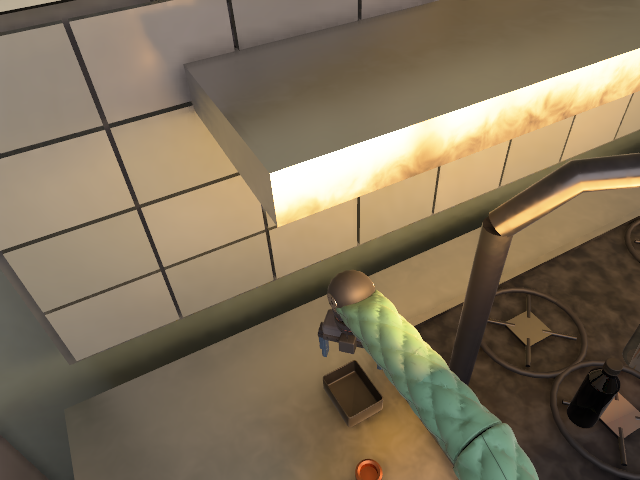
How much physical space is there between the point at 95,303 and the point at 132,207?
27.8 cm

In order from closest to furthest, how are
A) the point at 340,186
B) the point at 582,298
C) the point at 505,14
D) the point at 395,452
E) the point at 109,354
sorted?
the point at 340,186
the point at 505,14
the point at 395,452
the point at 582,298
the point at 109,354

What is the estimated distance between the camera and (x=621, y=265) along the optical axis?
1.490m

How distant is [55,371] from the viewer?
156.7 centimetres

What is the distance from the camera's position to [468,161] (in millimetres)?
1561

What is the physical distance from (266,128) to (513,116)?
429 mm

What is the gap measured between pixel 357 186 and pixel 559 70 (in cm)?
42.4

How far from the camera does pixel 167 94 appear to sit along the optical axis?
3.218 ft

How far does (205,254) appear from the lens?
127.9cm

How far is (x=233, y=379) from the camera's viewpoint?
1.295 metres

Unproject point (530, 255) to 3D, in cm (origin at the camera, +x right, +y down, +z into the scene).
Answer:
(66.6, 4.9, 156.6)

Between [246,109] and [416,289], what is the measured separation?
2.845 feet

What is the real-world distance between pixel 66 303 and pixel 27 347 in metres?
0.430

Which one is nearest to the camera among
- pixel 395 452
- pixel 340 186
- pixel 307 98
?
pixel 340 186

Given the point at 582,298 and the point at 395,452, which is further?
the point at 582,298

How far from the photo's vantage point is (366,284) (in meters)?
0.889

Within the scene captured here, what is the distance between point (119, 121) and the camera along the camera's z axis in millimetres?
985

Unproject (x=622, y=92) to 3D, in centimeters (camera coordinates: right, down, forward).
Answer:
(59.4, -29.0, 97.1)

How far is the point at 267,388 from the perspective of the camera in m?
1.271

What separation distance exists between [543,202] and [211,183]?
726 mm

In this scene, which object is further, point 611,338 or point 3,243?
point 611,338

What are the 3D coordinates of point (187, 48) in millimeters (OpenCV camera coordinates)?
(-253, -366, 946)
